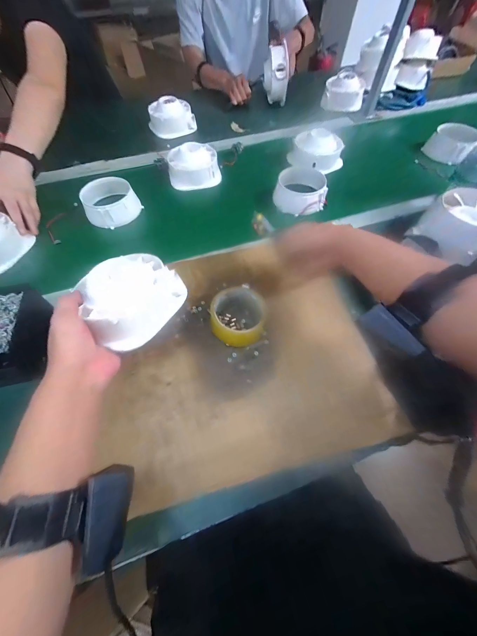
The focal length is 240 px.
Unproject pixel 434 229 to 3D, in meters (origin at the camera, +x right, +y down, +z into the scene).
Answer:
(0.369, -0.166, 0.450)

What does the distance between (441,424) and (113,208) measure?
69.8 centimetres

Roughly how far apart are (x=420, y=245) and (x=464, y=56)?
112.9cm

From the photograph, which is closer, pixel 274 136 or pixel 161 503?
pixel 161 503

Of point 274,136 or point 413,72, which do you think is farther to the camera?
point 413,72

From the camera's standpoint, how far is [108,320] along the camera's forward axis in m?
0.274

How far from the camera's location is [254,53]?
101.9 cm

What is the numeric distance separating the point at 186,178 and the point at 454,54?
122.5 centimetres

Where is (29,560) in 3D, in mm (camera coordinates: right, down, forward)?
(-152, 177, 174)

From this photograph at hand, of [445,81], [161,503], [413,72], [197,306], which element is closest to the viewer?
[161,503]

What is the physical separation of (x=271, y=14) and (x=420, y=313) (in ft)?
4.487

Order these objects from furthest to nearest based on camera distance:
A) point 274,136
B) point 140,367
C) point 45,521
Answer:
point 274,136
point 140,367
point 45,521

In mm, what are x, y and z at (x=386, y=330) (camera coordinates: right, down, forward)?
(164, 13, 265)

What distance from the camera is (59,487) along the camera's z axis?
0.663 ft

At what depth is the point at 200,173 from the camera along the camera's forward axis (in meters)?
0.627

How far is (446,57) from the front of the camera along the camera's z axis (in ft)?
3.118

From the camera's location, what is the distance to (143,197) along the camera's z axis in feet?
2.278

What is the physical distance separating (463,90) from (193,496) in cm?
169.0

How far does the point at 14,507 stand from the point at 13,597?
53 millimetres

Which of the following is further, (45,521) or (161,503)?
(161,503)

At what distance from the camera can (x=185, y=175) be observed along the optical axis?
0.626 metres

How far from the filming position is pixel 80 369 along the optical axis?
24.1cm

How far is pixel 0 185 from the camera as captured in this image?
0.500 m
